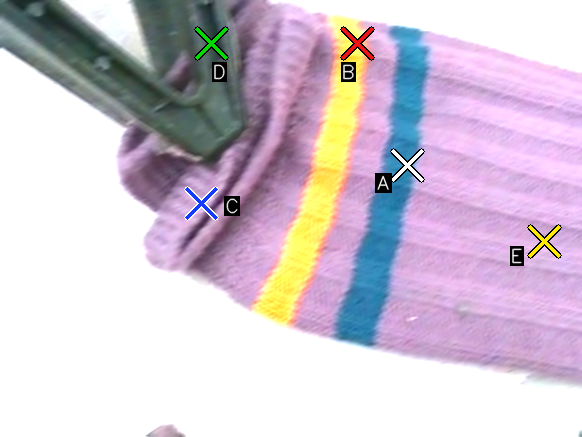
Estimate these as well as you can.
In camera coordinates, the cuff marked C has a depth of 15cm.
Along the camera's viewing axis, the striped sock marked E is 14cm out.
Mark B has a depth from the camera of 17cm.
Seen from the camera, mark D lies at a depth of 14cm.
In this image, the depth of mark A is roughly 15cm.
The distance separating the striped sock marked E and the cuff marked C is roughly 8cm.
